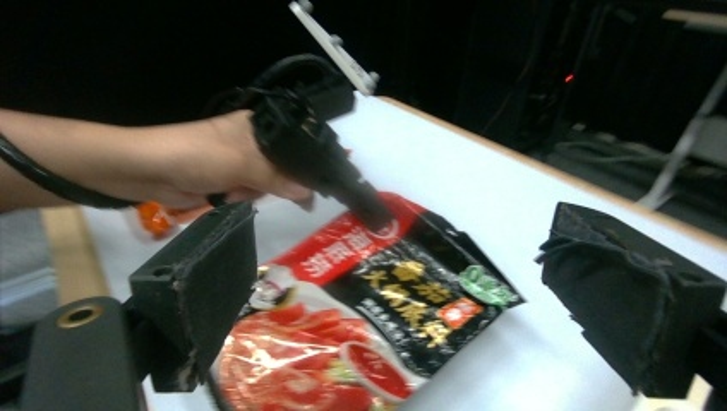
The distance between the lens and pixel column 362, row 129 is 60 cm.
Weighing pixel column 631, row 154 against pixel column 714, row 202 for camera distance, the nearer is pixel column 714, row 202.
The z-distance from the camera to pixel column 295, row 297 is 28 cm.
Looking through the camera, pixel column 576, row 64 is about 142 cm away.
Out of pixel column 424, row 119 and pixel column 412, row 100, closest to the camera is pixel column 424, row 119.
